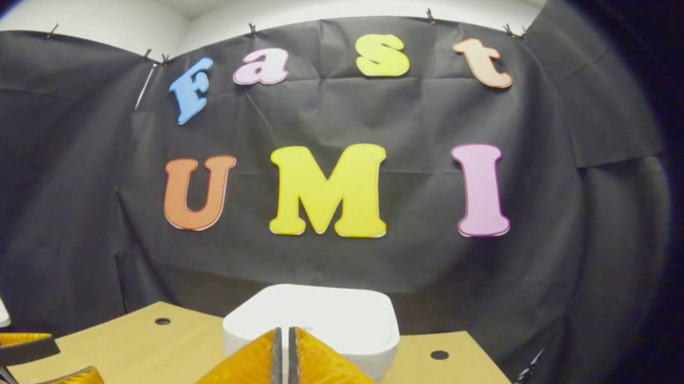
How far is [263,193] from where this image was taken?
0.783 meters

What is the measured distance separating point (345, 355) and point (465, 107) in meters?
0.828

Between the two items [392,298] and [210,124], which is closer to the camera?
[392,298]

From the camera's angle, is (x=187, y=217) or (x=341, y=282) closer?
(x=341, y=282)

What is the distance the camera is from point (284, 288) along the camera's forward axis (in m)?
0.398

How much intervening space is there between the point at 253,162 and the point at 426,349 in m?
0.864

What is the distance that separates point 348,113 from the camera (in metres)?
0.790

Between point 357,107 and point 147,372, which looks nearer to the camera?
point 147,372

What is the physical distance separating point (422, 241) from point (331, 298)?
400mm

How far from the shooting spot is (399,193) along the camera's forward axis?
0.727 metres

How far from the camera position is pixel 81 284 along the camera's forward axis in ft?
1.680

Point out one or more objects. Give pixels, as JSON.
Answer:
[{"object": "bin", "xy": [334, 318]}]

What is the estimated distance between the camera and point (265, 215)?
77.2cm

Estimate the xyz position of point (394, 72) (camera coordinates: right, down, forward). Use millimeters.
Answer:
(201, -470, 784)

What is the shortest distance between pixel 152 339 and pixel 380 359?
686 millimetres

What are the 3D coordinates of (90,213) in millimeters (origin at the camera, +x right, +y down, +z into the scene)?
(-956, 62, 613)

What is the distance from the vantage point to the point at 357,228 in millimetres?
729

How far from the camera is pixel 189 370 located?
1.226ft
